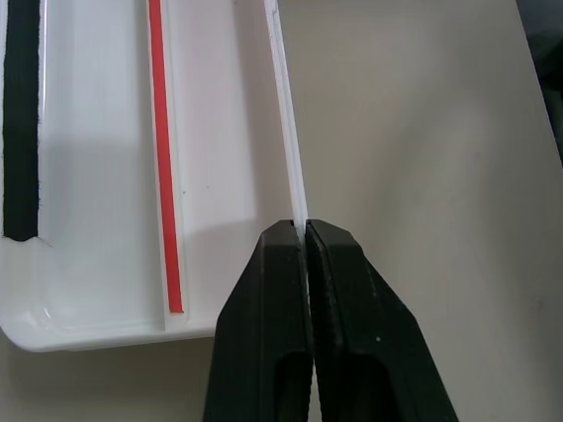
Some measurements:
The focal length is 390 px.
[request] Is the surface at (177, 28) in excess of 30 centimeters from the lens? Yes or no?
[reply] No.
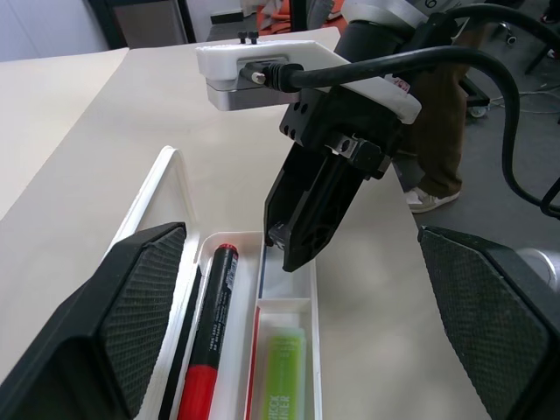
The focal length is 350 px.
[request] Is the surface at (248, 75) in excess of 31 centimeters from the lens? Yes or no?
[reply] No.
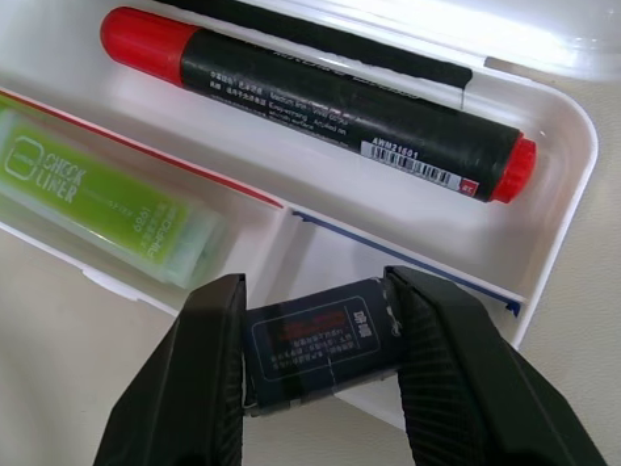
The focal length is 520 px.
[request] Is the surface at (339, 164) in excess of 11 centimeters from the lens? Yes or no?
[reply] Yes.
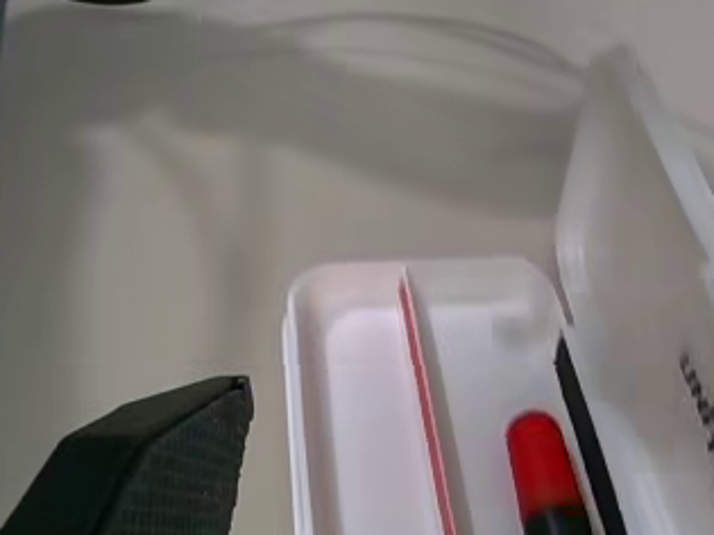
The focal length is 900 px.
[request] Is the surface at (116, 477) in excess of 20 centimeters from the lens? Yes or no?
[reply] No.
